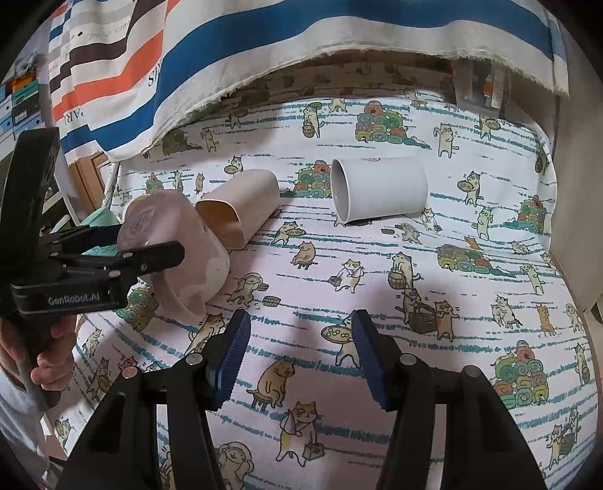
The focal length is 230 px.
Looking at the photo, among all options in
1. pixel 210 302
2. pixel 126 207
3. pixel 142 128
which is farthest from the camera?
pixel 142 128

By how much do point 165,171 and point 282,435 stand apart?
52.0 cm

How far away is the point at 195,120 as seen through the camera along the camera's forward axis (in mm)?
354

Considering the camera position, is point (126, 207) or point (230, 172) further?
point (230, 172)

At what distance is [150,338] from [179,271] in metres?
0.09

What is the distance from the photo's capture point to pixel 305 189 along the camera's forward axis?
1.191ft

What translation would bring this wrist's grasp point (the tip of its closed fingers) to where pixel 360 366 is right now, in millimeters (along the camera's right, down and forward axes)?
(41, 43, 18)

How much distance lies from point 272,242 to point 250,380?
0.549 ft

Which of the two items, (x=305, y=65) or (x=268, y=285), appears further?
(x=305, y=65)

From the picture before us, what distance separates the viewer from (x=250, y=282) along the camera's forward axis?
22.9 cm

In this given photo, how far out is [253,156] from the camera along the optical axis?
0.36 m

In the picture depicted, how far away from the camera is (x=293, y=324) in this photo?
0.18m

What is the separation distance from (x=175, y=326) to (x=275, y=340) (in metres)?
0.10

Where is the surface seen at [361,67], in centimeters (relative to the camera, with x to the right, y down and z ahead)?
(11.6, -36.4, 33.0)

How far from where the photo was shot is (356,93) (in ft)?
0.99

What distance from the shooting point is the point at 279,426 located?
0.392 feet

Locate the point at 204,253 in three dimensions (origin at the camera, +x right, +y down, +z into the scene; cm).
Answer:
(-8.2, -0.1, 18.5)

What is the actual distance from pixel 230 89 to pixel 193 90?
51 millimetres

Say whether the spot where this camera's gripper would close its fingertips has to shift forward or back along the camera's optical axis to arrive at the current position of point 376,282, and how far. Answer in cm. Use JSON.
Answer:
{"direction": "forward", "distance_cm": 7.7}

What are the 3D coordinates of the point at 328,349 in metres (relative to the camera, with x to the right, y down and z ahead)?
(0.020, 0.071, 0.162)

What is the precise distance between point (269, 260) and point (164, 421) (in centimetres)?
19.5

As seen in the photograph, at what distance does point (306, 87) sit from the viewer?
1.167 ft

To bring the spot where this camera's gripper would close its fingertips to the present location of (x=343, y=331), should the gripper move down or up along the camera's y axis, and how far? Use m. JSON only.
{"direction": "down", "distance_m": 0.024}

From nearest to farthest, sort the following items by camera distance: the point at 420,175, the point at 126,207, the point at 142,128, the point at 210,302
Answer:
the point at 210,302 < the point at 420,175 < the point at 126,207 < the point at 142,128

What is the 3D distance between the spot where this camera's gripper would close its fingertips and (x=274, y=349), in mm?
58

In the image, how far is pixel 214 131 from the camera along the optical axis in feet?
1.14

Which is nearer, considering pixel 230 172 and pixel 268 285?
pixel 268 285
